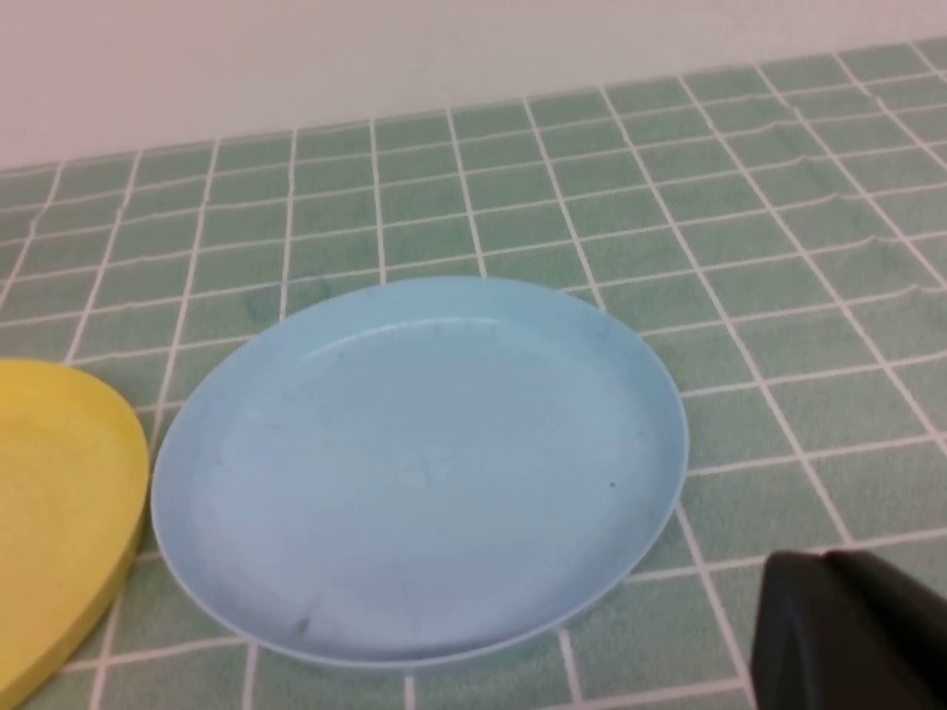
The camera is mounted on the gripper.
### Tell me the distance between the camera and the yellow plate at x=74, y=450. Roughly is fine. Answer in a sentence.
It's 35 cm away.

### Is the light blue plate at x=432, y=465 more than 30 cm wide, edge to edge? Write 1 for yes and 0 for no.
0

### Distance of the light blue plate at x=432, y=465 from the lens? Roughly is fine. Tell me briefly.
33 cm.

